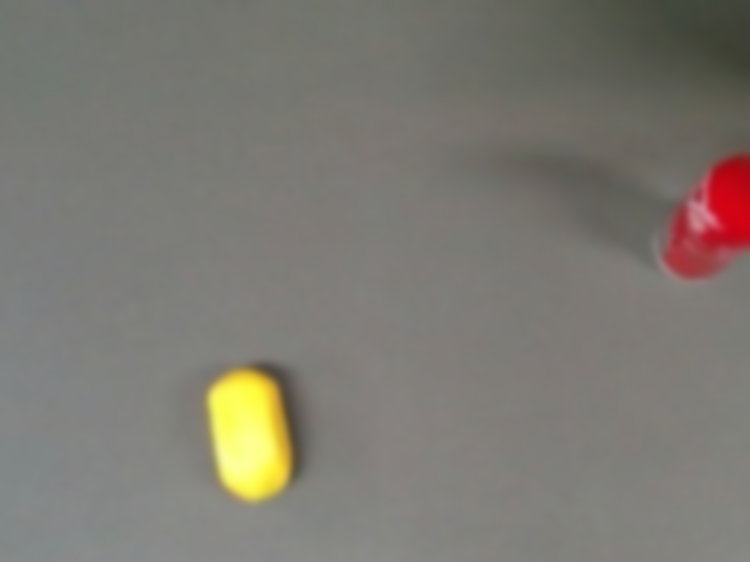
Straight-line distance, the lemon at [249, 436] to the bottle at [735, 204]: 12.6 inches.
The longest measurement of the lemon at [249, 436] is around 3.2 inches.
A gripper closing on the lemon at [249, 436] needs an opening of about 1.8 inches.
